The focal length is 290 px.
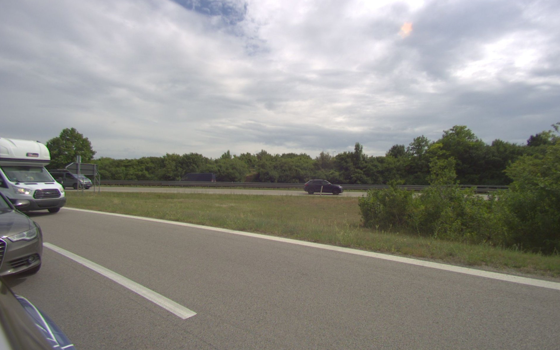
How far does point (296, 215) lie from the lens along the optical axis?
18481mm

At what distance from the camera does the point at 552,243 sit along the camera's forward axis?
8.78 meters

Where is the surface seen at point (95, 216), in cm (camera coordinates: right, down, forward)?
(-736, 160, 1162)

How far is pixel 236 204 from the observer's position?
72.6 ft

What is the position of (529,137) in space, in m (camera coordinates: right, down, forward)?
(53.97, -7.85, 64.21)

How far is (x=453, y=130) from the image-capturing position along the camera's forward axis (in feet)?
190

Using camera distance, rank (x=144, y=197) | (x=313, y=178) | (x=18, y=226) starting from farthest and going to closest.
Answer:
(x=313, y=178), (x=144, y=197), (x=18, y=226)

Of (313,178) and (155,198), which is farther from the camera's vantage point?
(313,178)

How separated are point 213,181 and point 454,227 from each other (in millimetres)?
41491

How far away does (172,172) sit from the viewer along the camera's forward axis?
6106cm

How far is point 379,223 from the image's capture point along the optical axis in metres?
13.9

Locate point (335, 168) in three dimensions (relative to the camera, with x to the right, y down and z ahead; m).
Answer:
(11.42, -1.22, 60.54)

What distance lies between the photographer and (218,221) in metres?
10.2

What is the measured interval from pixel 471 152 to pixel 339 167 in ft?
79.6

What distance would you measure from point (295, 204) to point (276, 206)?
7.72ft

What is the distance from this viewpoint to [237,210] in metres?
18.0

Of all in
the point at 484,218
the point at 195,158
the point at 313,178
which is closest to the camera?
the point at 484,218

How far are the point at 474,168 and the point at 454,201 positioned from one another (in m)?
48.7

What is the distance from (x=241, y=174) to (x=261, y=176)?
18.7ft

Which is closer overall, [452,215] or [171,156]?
[452,215]

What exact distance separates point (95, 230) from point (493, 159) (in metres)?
62.6

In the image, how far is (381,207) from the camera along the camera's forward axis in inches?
593

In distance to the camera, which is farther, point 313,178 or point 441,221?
point 313,178
